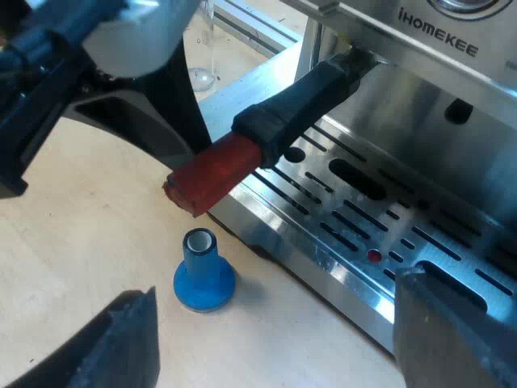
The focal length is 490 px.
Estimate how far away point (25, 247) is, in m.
0.43
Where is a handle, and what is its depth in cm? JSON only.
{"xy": [298, 105], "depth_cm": 25.7}
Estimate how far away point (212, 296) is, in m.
0.39
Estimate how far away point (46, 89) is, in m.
0.16
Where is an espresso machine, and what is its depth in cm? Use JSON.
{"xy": [435, 153], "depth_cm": 39.9}
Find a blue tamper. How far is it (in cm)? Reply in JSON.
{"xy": [203, 275], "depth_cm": 37.8}
